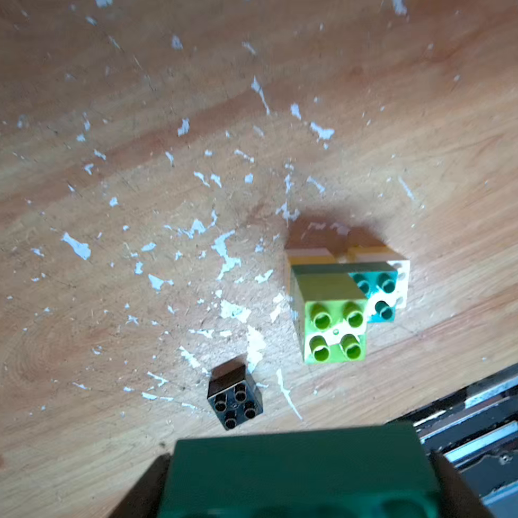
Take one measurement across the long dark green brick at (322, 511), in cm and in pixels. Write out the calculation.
Actual span: about 6.1 cm
Edges: (159, 511), (438, 511)
Span in the image = 438 - 159 = 279 px
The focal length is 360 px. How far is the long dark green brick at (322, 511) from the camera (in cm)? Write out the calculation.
Distance from the camera = focal length * actual span / span in the image = 360 * 6.1 / 279 = 7.9 cm
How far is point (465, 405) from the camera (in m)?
0.33
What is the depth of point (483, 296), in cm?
29.5
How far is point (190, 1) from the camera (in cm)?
20.8
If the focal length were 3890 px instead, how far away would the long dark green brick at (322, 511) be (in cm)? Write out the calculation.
Distance from the camera = focal length * actual span / span in the image = 3890 * 6.1 / 279 = 85.1 cm
